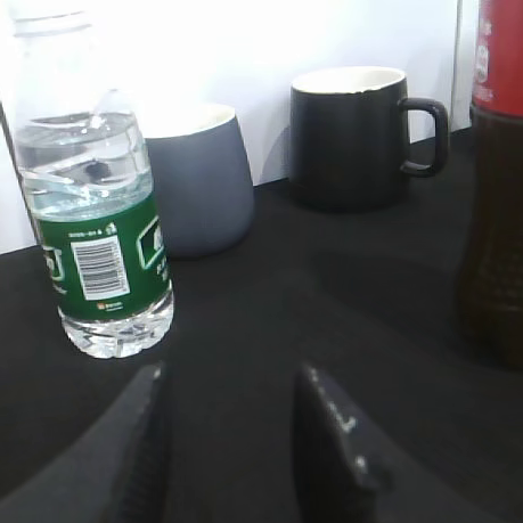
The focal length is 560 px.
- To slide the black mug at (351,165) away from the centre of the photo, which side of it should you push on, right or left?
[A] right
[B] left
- [B]
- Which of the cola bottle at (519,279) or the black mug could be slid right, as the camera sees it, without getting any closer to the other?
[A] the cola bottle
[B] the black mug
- [A]
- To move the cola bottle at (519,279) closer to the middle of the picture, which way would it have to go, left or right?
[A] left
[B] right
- [A]
